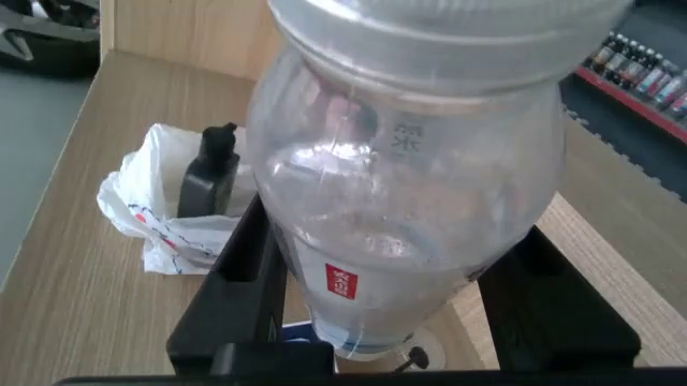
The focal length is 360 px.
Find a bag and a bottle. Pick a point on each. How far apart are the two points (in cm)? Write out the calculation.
Bag: pixel (142, 188), depth ≈ 33.8 cm
Bottle: pixel (210, 172), depth ≈ 34.3 cm
Difference in the image plane ≈ 6.7 cm
Depth difference = 34.3 - 33.8 = 0.5 cm
Distance = √(difference in the image plane² + depth difference²) = √(6.7² + 0.5²) = 6.7 cm
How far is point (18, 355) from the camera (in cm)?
26.5
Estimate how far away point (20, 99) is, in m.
1.424
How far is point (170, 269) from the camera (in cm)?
33.4
